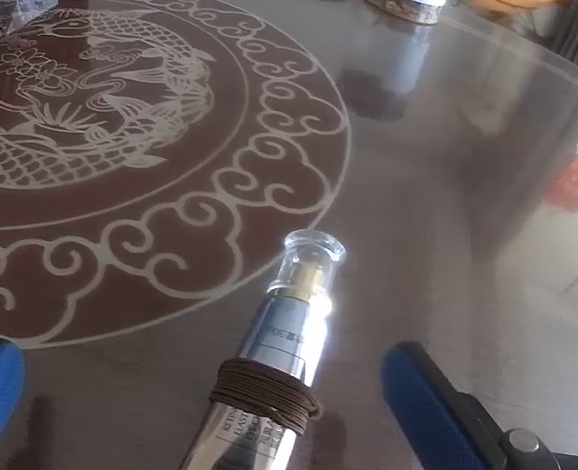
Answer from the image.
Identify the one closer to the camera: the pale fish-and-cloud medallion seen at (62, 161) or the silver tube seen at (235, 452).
Closer: the silver tube
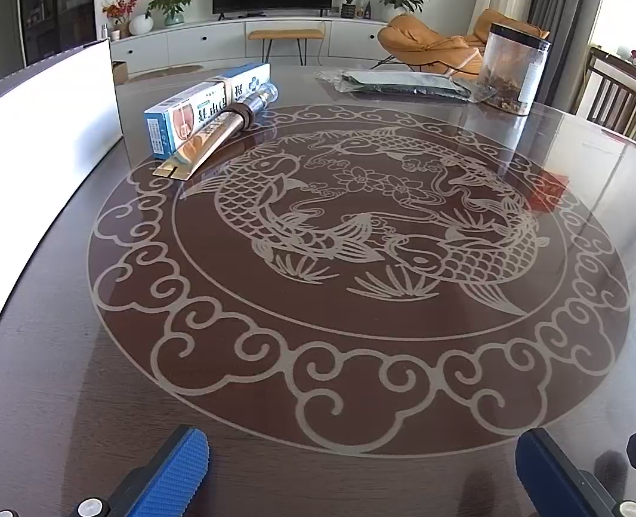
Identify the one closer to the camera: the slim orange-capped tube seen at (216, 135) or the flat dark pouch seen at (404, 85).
Closer: the slim orange-capped tube
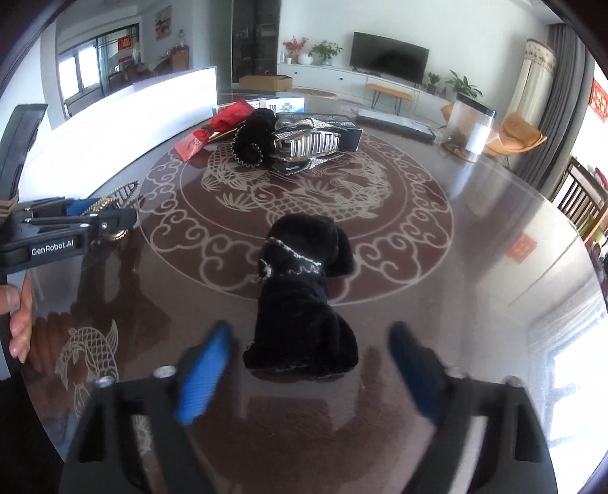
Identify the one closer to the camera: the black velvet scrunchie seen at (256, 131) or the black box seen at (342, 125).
Closer: the black velvet scrunchie
